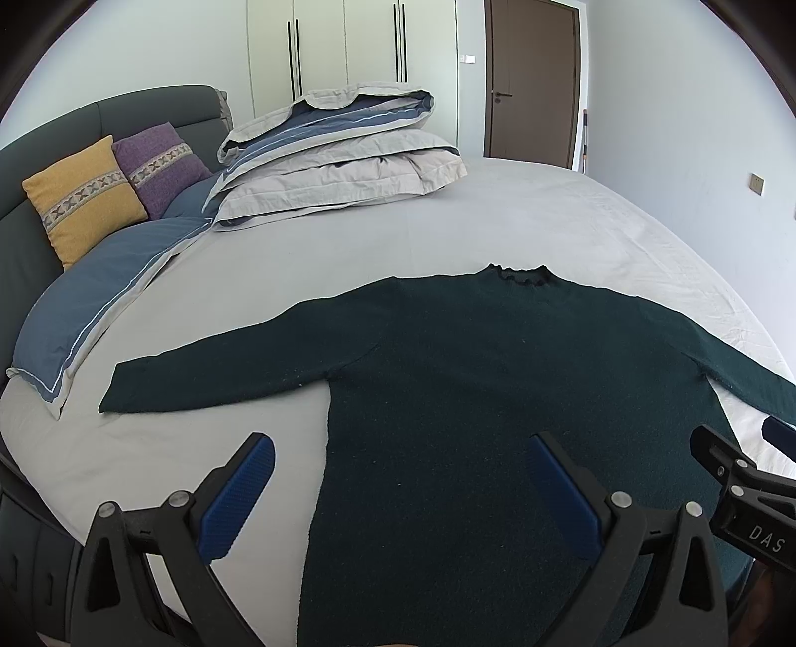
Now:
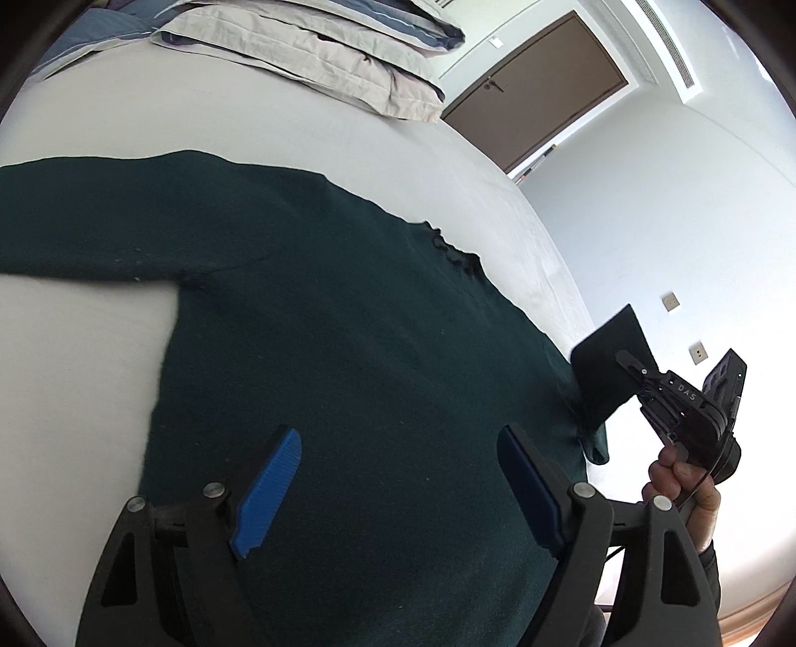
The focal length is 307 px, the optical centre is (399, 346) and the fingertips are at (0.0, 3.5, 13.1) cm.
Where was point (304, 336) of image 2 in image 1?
[412, 383]
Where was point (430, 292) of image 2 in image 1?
[504, 317]
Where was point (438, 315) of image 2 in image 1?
[514, 331]
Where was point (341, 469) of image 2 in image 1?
[452, 455]
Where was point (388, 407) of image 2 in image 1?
[484, 409]
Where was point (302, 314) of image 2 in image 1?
[407, 370]
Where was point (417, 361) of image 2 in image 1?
[501, 370]
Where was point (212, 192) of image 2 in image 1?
[326, 323]
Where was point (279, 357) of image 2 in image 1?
[398, 399]
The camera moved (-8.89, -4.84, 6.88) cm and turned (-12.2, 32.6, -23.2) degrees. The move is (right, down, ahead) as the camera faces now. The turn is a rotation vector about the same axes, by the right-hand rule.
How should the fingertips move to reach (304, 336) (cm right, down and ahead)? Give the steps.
In image 1: (412, 383)
Lens distortion: small
With the camera's turn undone = (412, 383) rotated by (12.2, -32.6, 23.2) degrees = (221, 280)
Shift in x = 221 - 304 = -83 px
Pixels from centre = 221 - 399 = -178 px
Depth = (focal length · move right - pixels from centre · move ahead) / shift = (307 · (-8.89) - (-178) · 6.88) / (-83) = (-2729.23 - (-1224.64)) / (-83) = -1504.59 / (-83) = 18.1 cm
Right of the camera ≈ -5.8 cm
Down from the camera ≈ -0.6 cm
Offset = (right, down, depth) - fingertips = (-5.8, -0.6, 18.1) - (0.0, 3.5, 13.1) = (-5.8, -4.1, 5.0) cm
Would the fingertips close on that exact spot? no
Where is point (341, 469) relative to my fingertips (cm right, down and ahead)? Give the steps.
In image 1: (452, 455)
Lens distortion: small
With the camera's turn undone = (452, 455) rotated by (12.2, -32.6, 23.2) degrees = (238, 368)
Shift in x = 238 - 341 = -103 px
Pixels from centre = 238 - 399 = -161 px
Depth = (focal length · move right - pixels from centre · move ahead) / shift = (307 · (-8.89) - (-161) · 6.88) / (-103) = (-2729.23 - (-1107.68)) / (-103) = -1621.55 / (-103) = 15.7 cm
Right of the camera ≈ -3.2 cm
Down from the camera ≈ 6.8 cm
Offset = (right, down, depth) - fingertips = (-3.2, 6.8, 15.7) - (0.0, 3.5, 13.1) = (-3.2, 3.3, 2.6) cm
Would the fingertips close on that exact spot? no
